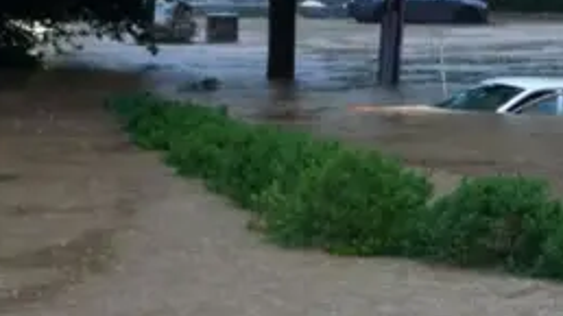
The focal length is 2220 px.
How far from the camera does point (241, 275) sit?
15050 mm

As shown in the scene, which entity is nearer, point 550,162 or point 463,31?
point 550,162

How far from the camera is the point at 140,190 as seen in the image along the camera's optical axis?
20.4 m

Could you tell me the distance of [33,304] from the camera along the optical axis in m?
14.1

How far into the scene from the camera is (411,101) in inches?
1333

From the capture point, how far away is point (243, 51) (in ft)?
175

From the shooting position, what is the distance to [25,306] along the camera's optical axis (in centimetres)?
1396

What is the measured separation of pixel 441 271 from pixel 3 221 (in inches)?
189

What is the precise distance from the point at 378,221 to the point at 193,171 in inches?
228

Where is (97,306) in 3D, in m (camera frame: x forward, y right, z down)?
(14.00, -1.15, 0.93)

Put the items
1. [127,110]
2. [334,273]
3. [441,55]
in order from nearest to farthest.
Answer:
[334,273] → [127,110] → [441,55]

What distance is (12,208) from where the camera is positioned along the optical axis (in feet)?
63.7

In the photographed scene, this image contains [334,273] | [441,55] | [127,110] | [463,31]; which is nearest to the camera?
[334,273]

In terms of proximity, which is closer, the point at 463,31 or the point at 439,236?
the point at 439,236

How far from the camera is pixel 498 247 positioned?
49.3 feet

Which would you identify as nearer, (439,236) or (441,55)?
(439,236)

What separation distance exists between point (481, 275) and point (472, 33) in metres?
48.9

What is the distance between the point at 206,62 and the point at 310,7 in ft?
98.0

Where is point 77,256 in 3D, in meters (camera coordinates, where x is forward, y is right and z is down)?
(16.37, -1.49, 0.72)

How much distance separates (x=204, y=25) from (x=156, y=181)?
42.7 metres

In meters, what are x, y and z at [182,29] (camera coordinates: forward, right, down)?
(58.49, -2.61, -3.39)

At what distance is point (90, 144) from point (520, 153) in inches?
192

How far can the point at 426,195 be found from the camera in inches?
645
